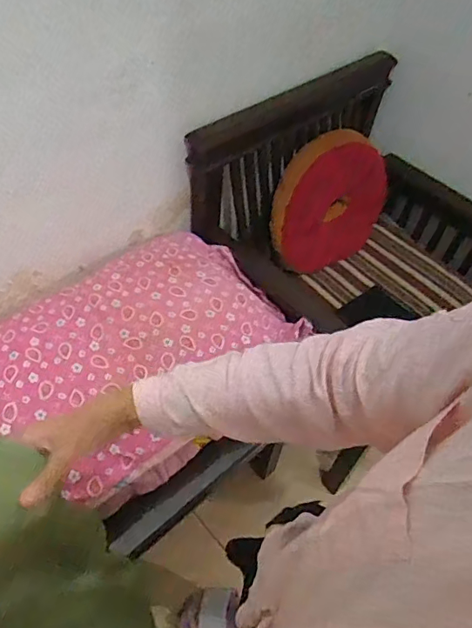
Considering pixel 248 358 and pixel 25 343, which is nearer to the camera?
pixel 248 358

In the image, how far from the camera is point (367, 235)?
1.44 metres

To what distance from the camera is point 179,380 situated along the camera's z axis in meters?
0.47

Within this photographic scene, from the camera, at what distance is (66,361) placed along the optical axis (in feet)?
2.91

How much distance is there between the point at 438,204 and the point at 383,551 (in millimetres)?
1224

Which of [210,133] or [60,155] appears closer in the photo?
[60,155]

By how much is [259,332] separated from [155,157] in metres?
0.43

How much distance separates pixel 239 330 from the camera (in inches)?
38.03

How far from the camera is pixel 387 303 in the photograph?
1298mm

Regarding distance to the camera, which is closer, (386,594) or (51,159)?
(386,594)

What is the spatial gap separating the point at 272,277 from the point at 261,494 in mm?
588

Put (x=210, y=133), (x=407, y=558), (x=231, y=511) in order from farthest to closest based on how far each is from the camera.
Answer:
1. (x=231, y=511)
2. (x=210, y=133)
3. (x=407, y=558)

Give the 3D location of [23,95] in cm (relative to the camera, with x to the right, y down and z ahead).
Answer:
(-34.3, -35.4, 81.1)

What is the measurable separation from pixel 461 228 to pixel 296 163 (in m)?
0.48

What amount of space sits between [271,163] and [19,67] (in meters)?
0.62

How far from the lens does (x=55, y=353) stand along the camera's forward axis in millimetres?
892

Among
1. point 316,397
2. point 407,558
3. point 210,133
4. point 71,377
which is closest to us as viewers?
point 407,558

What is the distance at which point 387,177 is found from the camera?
53.29 inches

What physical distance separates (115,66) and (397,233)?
906 mm

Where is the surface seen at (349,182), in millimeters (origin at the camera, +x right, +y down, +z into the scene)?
(294, -341, 1297)

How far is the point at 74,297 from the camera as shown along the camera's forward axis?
972 millimetres

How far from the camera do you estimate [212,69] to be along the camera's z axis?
1.05m

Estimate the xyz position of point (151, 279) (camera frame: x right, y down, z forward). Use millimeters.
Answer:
(-166, -68, 992)
